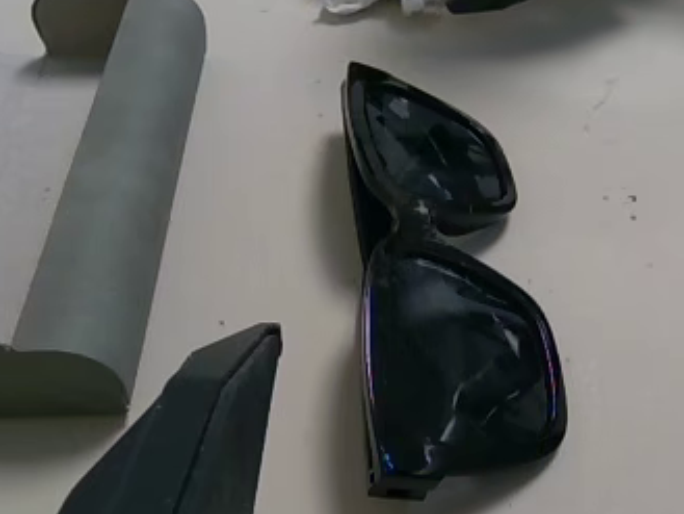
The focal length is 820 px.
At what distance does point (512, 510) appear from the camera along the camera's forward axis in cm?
17.8

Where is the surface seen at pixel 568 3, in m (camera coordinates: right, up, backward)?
(0.089, 0.099, -0.322)

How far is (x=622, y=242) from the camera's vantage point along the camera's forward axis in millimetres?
233

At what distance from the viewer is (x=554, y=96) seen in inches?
11.09

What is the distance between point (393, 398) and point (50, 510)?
0.081 metres

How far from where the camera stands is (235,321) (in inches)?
8.70

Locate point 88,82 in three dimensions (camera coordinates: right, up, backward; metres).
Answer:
(-0.084, 0.058, -0.293)

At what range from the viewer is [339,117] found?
279 millimetres

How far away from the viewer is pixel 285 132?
27.4 cm

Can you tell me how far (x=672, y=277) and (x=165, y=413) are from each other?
0.170 metres

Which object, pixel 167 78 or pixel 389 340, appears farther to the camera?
pixel 167 78

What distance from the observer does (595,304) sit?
0.217 meters

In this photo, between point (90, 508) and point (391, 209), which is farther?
point (391, 209)

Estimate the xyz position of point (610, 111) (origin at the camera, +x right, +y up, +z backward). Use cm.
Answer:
(9.1, 4.9, -27.5)

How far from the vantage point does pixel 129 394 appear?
199 mm

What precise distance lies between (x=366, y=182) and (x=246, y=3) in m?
0.140

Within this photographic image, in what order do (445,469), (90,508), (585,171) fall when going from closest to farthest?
(90,508)
(445,469)
(585,171)

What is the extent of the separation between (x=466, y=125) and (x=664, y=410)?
10.6 centimetres

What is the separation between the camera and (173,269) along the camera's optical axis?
0.234 metres

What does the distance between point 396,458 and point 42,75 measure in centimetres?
19.9

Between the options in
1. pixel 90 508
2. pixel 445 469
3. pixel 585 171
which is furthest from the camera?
pixel 585 171

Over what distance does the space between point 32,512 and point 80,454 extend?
16 mm

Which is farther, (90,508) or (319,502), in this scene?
(319,502)
